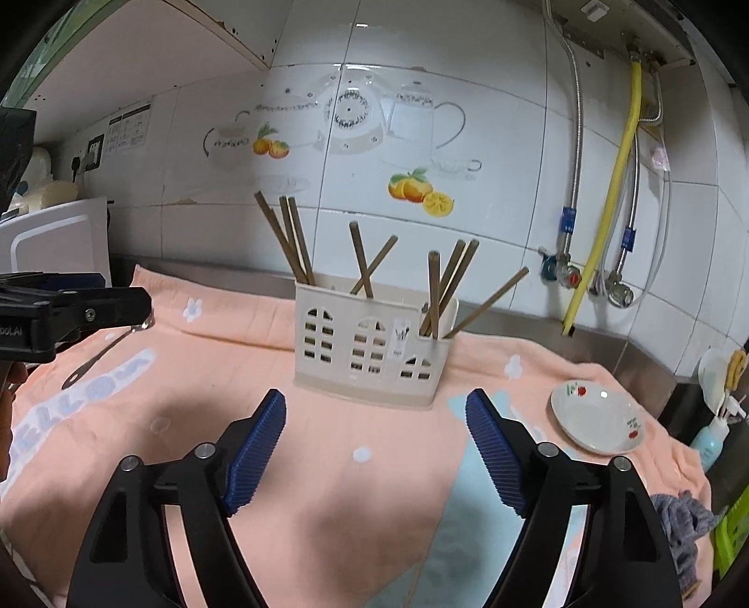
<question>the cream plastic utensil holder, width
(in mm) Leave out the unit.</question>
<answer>187</answer>
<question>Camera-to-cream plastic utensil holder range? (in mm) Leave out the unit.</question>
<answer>338</answer>
